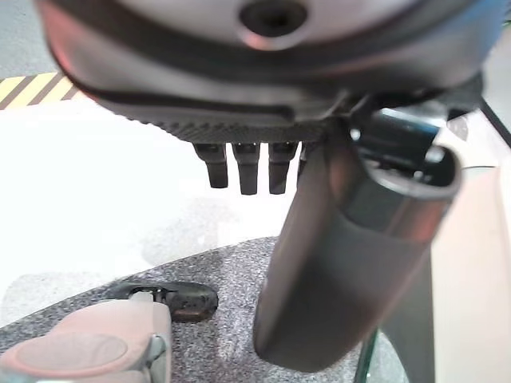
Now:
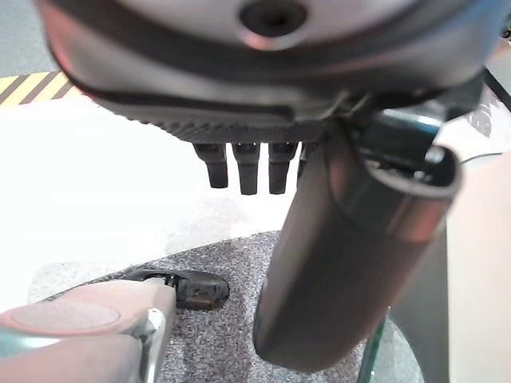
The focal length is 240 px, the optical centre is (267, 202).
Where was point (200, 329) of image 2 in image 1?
[189, 342]
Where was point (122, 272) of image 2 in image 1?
[106, 286]
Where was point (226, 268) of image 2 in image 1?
[214, 278]
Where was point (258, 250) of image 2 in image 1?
[246, 258]
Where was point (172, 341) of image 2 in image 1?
hidden
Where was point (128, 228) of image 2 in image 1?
[111, 240]
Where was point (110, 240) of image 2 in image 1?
[93, 253]
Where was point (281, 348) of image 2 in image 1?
on the gripper
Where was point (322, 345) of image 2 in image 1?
on the gripper
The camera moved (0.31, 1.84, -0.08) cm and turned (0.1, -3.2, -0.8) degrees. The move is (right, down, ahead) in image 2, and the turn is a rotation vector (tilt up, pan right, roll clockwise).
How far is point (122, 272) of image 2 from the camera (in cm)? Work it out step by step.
Same point in image 1: (106, 286)
Lens distortion: small
With the camera's turn undone = (106, 286) rotated by (-0.1, 3.2, 0.8) degrees = (124, 281)
Parallax in y = 281 - 272 = 9 px, too small to triangulate
Depth: about 47.4 cm
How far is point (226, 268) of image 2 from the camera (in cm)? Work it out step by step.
Same point in image 1: (214, 278)
Lens distortion: small
With the camera's turn undone = (214, 278) rotated by (-0.1, 3.2, 0.8) degrees = (227, 277)
Parallax in y = 277 - 268 = 9 px, too small to triangulate
Depth: about 52.2 cm
